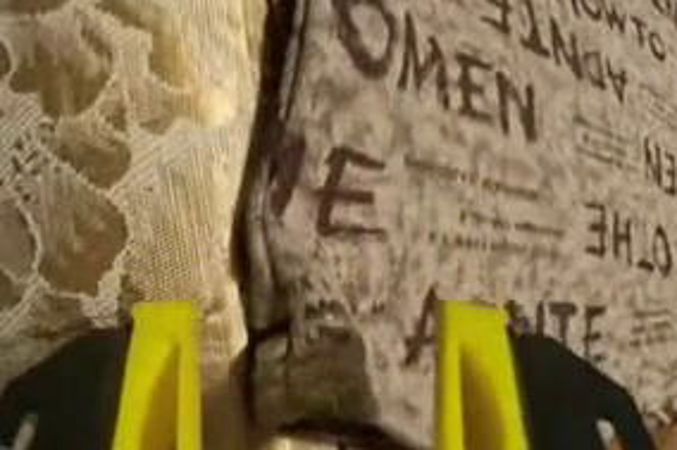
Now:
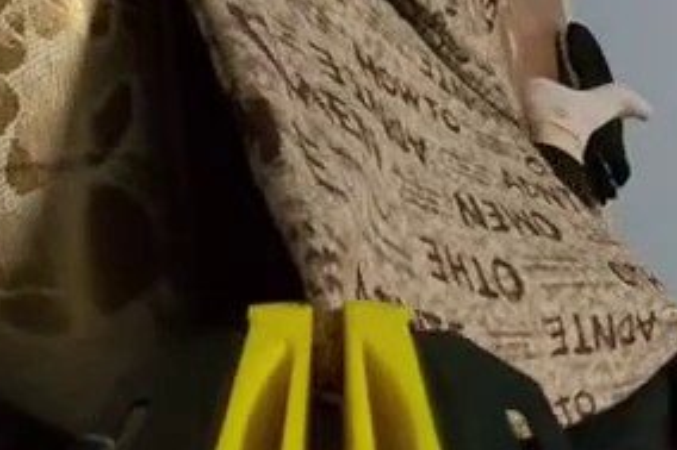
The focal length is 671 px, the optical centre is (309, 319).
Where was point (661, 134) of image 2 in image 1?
out of view
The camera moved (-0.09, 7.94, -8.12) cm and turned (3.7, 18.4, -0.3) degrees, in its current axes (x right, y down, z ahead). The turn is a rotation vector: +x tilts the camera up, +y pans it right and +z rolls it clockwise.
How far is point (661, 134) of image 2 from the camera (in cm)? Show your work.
Match in image 1: out of view, so can't triangulate
Depth by eye ≈ 237.9 cm
